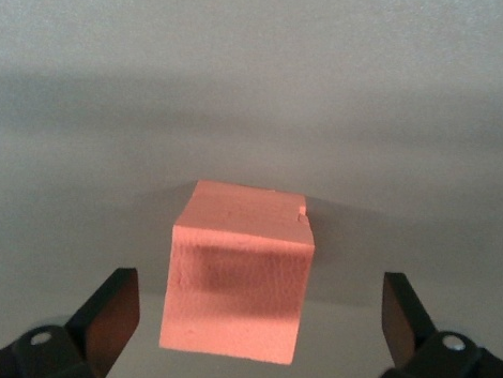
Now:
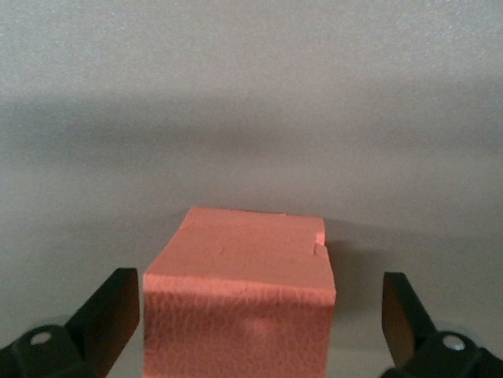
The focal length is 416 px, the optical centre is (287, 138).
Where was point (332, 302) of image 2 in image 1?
[311, 253]
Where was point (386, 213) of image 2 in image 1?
[354, 194]
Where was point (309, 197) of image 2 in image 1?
[295, 177]
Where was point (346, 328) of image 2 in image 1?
[315, 283]
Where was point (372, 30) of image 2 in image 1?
[355, 50]
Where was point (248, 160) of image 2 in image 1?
[249, 144]
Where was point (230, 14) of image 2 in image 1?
[244, 27]
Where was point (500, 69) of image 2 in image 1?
[450, 89]
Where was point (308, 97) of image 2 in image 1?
[301, 99]
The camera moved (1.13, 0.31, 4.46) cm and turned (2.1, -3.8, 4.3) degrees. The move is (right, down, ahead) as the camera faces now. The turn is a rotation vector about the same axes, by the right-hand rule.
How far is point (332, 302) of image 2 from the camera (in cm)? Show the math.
Match in image 1: (311, 253)
Lens distortion: small
With the camera's turn undone = (311, 253) rotated by (-2.1, 3.8, -4.3) degrees = (349, 267)
Disparity in y = 267 − 302 = -35 px
Pixels from centre = 267 − 138 = 129 px
Depth = (focal length × move down − pixels from centre × move ahead) / disparity = (416 × 0.31 − 129 × 4.46) / (-35) = (128.96 − 575.34) / (-35) = -446.38 / (-35) = 12.8 cm
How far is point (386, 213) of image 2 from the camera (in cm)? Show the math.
Match in image 1: (354, 194)
Lens distortion: small
With the camera's turn undone = (354, 194) rotated by (-2.1, 3.8, -4.3) degrees = (388, 204)
Disparity in y = 204 − 213 = -9 px, too small to triangulate
Depth ≈ 17.9 cm
